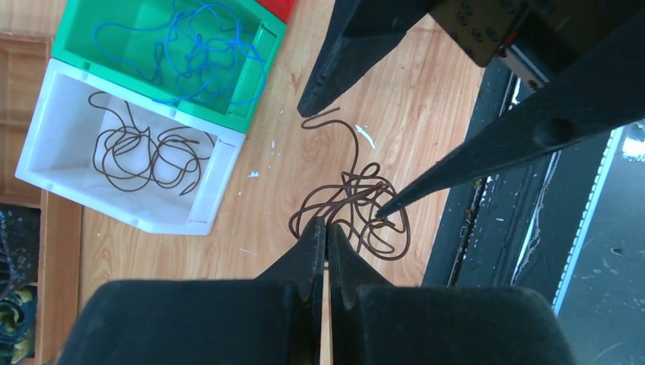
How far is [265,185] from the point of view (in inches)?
15.24

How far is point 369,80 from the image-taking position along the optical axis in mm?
370

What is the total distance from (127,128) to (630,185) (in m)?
0.582

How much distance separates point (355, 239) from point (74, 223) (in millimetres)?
329

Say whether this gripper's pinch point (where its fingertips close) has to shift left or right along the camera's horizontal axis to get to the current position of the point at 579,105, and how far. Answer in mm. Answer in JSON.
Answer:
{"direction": "right", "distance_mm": 63}

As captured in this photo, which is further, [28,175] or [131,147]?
[131,147]

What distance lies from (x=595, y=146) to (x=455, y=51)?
0.192 metres

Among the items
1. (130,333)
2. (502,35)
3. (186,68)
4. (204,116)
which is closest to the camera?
(130,333)

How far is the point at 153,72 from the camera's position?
0.372 m

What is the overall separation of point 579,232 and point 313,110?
38.3 centimetres

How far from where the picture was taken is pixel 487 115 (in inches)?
14.75

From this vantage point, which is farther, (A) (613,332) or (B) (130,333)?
(A) (613,332)

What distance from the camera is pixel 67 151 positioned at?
1.135ft

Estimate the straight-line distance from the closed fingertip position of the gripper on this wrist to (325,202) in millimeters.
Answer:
235

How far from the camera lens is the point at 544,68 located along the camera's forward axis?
0.128m

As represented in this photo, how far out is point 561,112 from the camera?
8.5 centimetres

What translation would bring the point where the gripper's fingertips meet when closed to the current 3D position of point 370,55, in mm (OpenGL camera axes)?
(20, 78, -1)

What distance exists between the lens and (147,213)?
12.99 inches

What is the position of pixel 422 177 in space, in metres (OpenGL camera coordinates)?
(0.036, 0.003, -0.124)

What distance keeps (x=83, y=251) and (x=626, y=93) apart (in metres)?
0.505

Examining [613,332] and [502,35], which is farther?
[613,332]

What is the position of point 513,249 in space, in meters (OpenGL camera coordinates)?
(0.219, -0.075, -0.385)

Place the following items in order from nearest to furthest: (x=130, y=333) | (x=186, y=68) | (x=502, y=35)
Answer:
1. (x=130, y=333)
2. (x=502, y=35)
3. (x=186, y=68)

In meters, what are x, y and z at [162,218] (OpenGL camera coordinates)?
(-0.170, -0.033, -0.334)

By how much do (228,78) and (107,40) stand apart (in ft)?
0.413

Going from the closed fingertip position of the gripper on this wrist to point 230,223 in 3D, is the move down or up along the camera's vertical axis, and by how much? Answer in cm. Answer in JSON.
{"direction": "down", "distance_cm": 2.7}

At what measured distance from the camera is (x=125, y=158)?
1.254 ft
